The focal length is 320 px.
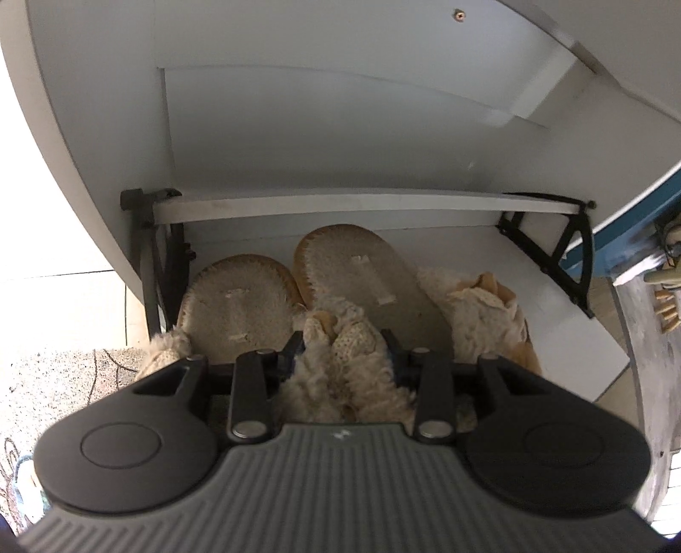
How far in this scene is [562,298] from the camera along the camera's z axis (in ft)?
1.101

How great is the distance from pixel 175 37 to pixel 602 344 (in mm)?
516

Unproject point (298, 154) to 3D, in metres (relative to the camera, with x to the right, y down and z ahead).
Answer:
(-0.049, -0.118, 0.326)

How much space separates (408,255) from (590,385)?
25.6 centimetres

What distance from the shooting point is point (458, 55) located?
0.759 ft

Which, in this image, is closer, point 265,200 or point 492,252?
point 265,200

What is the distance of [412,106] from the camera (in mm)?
294

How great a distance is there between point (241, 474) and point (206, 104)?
276 mm

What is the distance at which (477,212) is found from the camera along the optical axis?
43.0 centimetres

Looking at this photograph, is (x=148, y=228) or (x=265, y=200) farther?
(x=265, y=200)

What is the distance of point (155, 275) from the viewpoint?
14.5cm

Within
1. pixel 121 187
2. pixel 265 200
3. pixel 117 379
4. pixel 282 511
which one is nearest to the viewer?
pixel 282 511

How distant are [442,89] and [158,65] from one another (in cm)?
25.9

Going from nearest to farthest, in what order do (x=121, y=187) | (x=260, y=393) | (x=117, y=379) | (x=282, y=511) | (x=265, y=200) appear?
(x=282, y=511)
(x=260, y=393)
(x=121, y=187)
(x=265, y=200)
(x=117, y=379)

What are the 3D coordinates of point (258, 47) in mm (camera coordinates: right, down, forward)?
(-63, -162, 189)

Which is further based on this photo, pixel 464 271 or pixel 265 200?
pixel 464 271

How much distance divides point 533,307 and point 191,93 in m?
0.411

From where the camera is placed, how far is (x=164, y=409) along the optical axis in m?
0.062

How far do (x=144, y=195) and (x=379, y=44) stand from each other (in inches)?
8.22

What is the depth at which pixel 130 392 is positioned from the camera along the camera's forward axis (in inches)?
2.51

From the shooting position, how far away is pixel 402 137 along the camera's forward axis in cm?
33.9

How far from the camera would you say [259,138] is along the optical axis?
290 millimetres

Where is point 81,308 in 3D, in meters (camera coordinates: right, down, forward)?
(-0.403, 0.071, 0.356)
